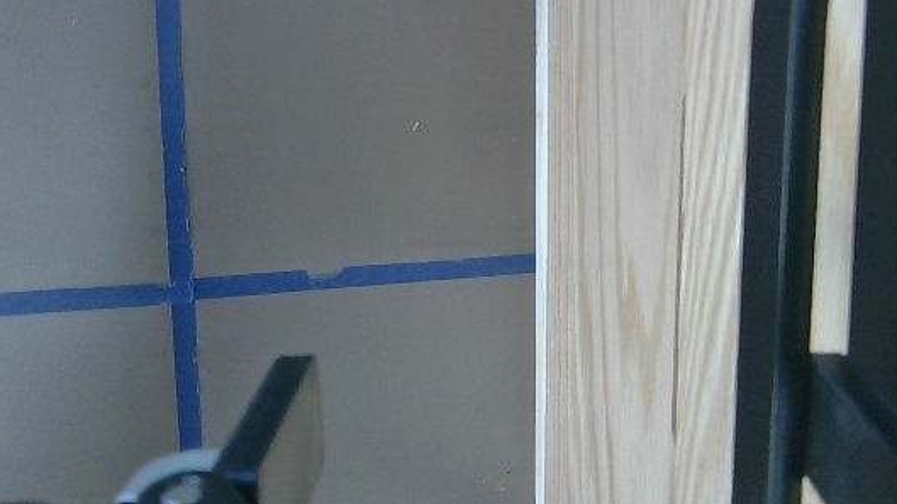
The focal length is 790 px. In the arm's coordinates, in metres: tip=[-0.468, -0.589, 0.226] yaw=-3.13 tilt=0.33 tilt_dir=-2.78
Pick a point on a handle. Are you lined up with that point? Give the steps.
Handle: pixel (772, 257)
Going straight down, the gripper lands at: (390, 225)
Gap right in the image ≈ 0.029 m
Gap up in the image ≈ 0.027 m (measured in the arm's xy plane; from this camera angle, the point appears below the landing spot)
Image right, in the arm's axes = (cos(yaw), sin(yaw)) = (cos(-3.13), sin(-3.13)) = (-1.000, -0.012)
Image up, in the arm's axes = (-sin(yaw), cos(yaw)) = (0.012, -1.000)
Move = gap right × image right + gap up × image up = 0.029 × (-1.000, -0.012) + 0.027 × (0.012, -1.000) = (-0.029, -0.027) m
Goal = tip + move = (-0.468, -0.589) + (-0.029, -0.027) = (-0.497, -0.616) m
Distance to move = √((-0.029)² + (-0.027)²) = 0.040 m
Lined up (within 0.02 m)? 0.040 ≥ 0.02, so no
